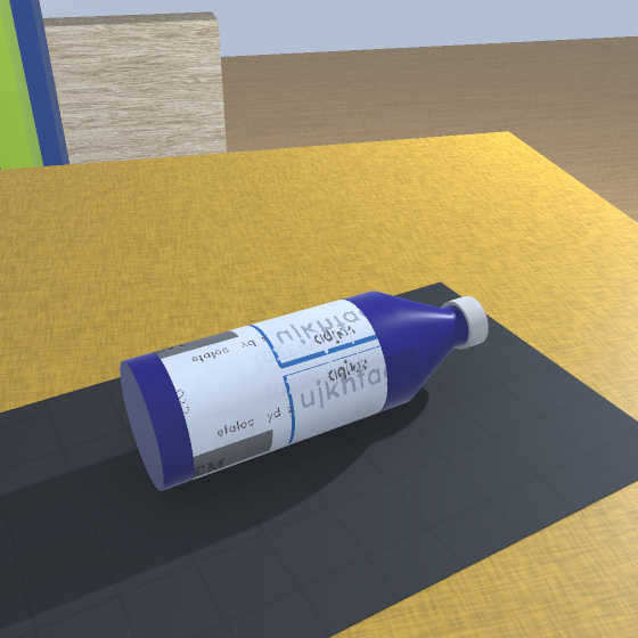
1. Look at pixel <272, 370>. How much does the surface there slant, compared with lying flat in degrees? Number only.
40
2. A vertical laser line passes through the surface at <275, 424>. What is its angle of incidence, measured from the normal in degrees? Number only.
86
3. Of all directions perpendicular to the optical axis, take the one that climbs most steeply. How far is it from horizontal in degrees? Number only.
58
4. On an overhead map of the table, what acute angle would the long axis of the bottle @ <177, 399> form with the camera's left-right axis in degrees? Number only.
29
